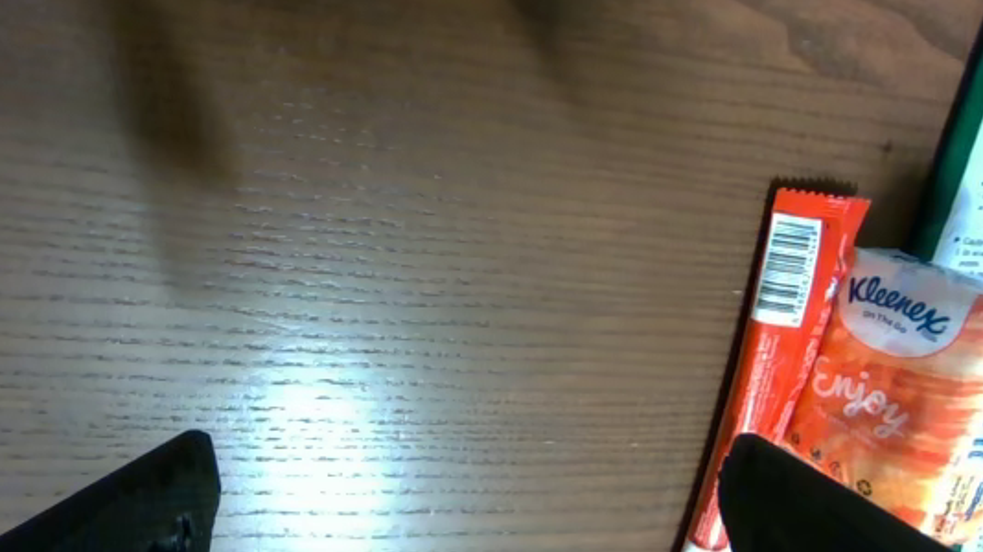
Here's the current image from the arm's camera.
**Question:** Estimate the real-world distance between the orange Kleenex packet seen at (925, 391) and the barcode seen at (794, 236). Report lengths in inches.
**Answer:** 2.2 inches.

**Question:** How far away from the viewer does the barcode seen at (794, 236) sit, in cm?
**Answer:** 17.8 centimetres.

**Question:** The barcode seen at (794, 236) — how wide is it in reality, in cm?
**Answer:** 1.5 centimetres.

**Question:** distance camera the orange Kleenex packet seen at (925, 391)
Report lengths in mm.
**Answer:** 167 millimetres.

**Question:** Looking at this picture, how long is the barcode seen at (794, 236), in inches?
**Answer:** 1.3 inches.

